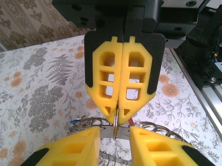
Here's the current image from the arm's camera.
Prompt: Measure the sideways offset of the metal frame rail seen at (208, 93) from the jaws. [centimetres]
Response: 23 centimetres to the right, more or less.

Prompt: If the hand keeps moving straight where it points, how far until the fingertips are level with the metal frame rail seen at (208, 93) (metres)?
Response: That'd be 0.21 metres.

